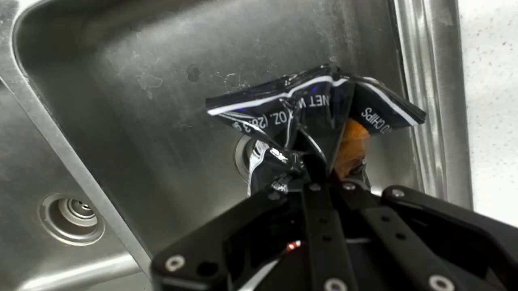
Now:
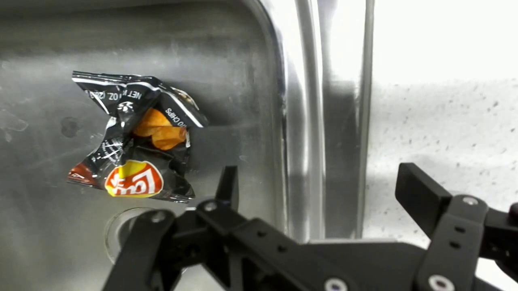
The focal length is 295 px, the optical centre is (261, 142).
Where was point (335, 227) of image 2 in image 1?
[441, 57]
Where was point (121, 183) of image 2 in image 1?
hidden
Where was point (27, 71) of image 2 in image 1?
[155, 35]
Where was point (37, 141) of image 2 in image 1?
[171, 92]
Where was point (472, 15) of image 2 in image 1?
out of view
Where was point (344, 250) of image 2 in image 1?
on the gripper
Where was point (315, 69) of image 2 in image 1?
out of view
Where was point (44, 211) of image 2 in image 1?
[185, 149]
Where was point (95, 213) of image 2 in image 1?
[223, 141]
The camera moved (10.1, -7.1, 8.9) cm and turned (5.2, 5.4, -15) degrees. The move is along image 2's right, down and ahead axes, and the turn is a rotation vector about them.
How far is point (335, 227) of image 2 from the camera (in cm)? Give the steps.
Same point in image 1: (441, 57)
Lens distortion: small
Corrected for the turn = (441, 57) rotated by (-5.2, -5.4, 15) degrees = (414, 131)
Disparity in y = 131 - 227 = -96 px
Pixels from centre = 131 - 142 = -11 px
Depth = (focal length * move down - pixels from centre * move ahead) / disparity = (295 * (-7.1) - (-11) * 8.9) / (-96) = (-2094.5 - (-97.9)) / (-96) = -1996.6 / (-96) = 20.8 cm
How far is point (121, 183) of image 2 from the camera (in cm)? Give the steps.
Same point in image 1: hidden, so can't triangulate
Depth ≈ 26.5 cm
